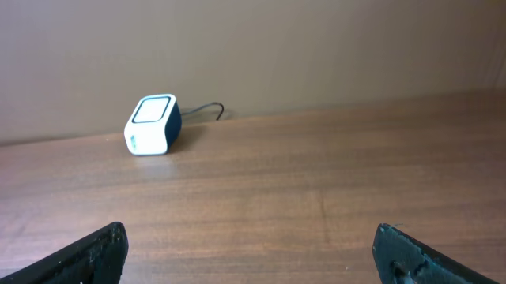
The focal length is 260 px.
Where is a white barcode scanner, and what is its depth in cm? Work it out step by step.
Position in the image: (153, 125)
Opposite edges: (126, 124), (181, 124)
Size in pixels = 181 − 126 = 55 px
Real size ≈ 11.1 cm
Depth = focal length × real size / size in pixels = 260 × 11.1 / 55 = 52.5 cm
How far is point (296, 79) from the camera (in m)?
0.588
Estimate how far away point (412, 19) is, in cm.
51.6
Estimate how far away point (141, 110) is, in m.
0.543
